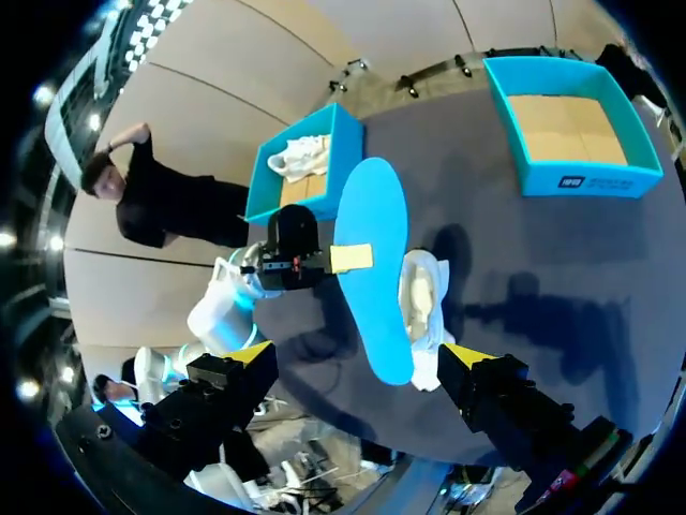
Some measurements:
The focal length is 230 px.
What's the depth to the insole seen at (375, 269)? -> I'd say 218 millimeters.
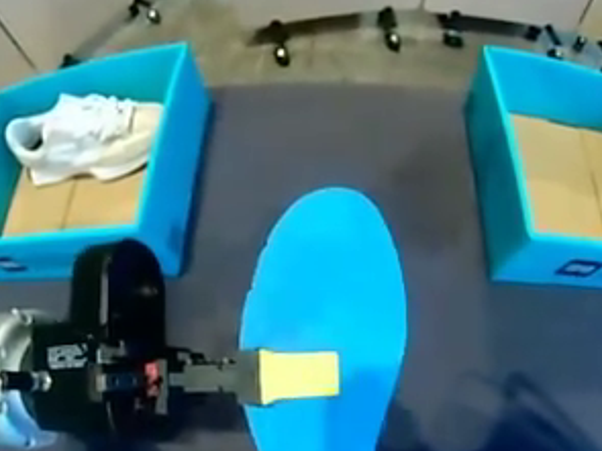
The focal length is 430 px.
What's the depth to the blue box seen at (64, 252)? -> I'd say 486 millimeters.
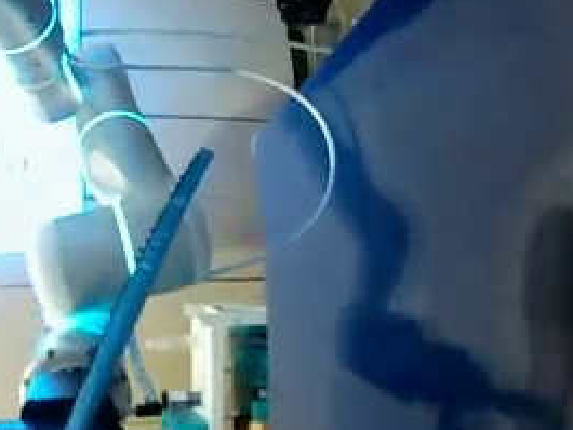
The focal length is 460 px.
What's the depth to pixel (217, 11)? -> I'd say 2309 millimeters.
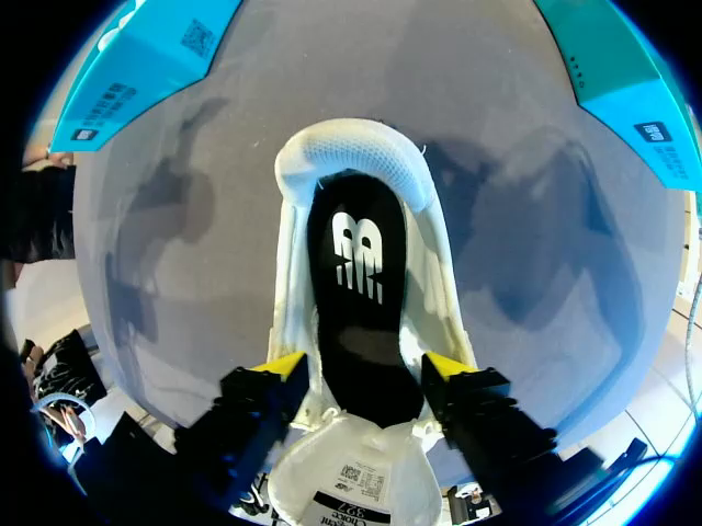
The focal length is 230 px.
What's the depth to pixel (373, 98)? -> I'd say 145 millimeters.
